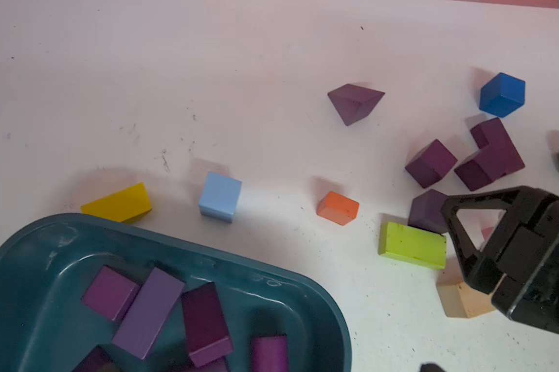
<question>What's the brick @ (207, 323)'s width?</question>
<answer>Around 3.0cm across.</answer>
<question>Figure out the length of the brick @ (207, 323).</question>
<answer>My estimate is 5.5cm.</answer>
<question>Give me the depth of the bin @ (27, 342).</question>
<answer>The depth is 24.5cm.</answer>
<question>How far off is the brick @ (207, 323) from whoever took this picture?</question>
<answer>Somewhere near 24.3cm.</answer>
